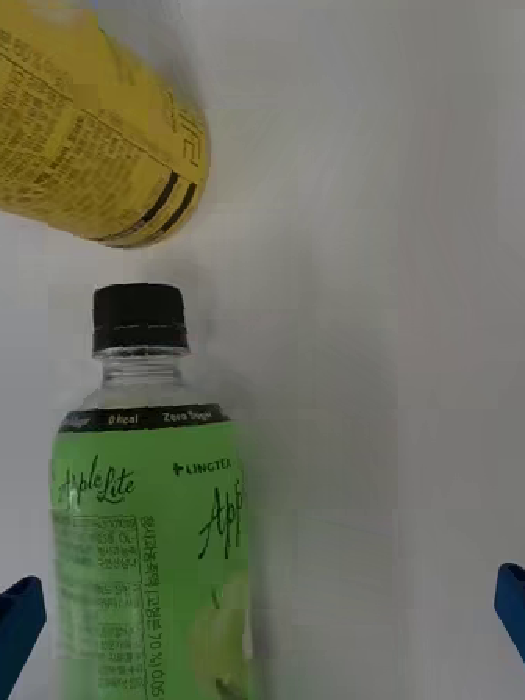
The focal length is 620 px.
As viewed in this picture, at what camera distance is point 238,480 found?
0.644ft

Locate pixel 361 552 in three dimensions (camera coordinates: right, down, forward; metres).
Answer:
(0.035, 0.072, 0.210)

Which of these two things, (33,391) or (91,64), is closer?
(91,64)

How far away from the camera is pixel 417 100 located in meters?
0.213

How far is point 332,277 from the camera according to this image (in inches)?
8.65

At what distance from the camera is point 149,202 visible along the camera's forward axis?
212 mm

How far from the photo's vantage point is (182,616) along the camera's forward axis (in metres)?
0.173

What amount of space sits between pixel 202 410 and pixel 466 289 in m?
0.095

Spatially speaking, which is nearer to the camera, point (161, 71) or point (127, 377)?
point (127, 377)

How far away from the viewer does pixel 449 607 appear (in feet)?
0.652

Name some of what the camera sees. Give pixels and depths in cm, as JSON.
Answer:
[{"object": "plastic bottle", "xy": [160, 628], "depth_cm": 17.1}]

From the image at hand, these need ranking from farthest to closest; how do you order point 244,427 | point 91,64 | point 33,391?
point 33,391 > point 244,427 > point 91,64

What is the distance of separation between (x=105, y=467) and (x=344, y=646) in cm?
11.0

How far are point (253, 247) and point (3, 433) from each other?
0.138 m

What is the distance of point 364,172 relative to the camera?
8.58 inches

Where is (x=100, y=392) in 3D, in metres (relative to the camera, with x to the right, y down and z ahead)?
(-0.052, 0.014, 0.198)

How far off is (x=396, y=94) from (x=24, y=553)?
235 mm

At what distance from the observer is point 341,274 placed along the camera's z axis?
21.9 centimetres
